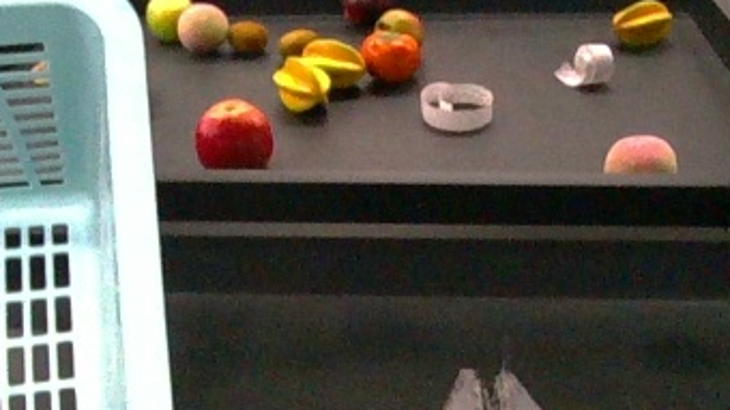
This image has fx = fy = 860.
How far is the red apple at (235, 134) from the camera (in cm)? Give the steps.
True span: about 8.8 cm
Opposite edges: (196, 134), (271, 134)
Span in pixels = 271 - 196 = 75 px
Distance from the camera = focal length * true span / span in pixels = 860 * 8.8 / 75 = 100.9 cm
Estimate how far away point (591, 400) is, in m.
0.710
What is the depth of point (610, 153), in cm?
99.7
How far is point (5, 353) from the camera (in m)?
0.512
